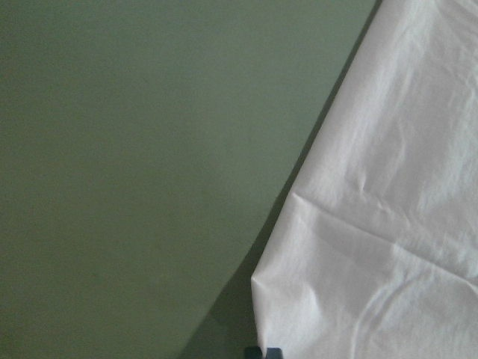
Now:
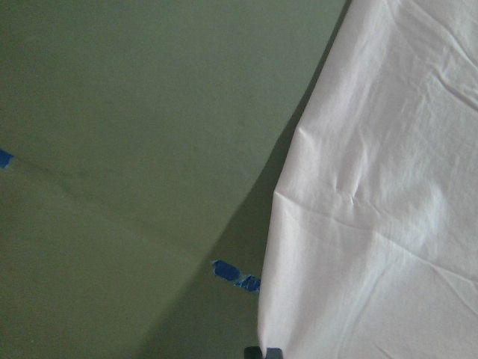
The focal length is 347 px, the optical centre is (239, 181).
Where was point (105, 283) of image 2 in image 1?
[35, 345]
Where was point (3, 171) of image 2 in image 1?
out of view
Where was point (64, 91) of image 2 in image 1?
[11, 89]
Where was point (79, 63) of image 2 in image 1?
[34, 56]
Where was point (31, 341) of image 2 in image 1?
out of view
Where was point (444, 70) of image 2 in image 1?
out of view
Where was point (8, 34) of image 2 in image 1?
out of view
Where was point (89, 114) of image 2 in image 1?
[39, 120]
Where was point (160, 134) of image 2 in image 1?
[128, 149]
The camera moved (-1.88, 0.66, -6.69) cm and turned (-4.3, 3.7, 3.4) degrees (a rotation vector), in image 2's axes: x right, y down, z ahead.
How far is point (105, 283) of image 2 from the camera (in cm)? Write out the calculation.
Match in image 1: (35, 345)
Lens distortion: small
Corrected for the turn = (35, 345) rotated by (4.3, -3.7, -3.4) degrees = (21, 332)
Shift in x = 21 - 105 = -84 px
Pixels from centre = 21 - 239 = -218 px
Depth = (focal length * move right - pixels from centre * move ahead) / shift = (347 * (-1.88) - (-218) * (-6.69)) / (-84) = (-652.36 - 1458.42) / (-84) = -2110.78 / (-84) = 25.1 cm
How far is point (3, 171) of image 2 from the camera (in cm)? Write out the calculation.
Match in image 1: out of view, so can't triangulate
Depth by eye: about 24.2 cm
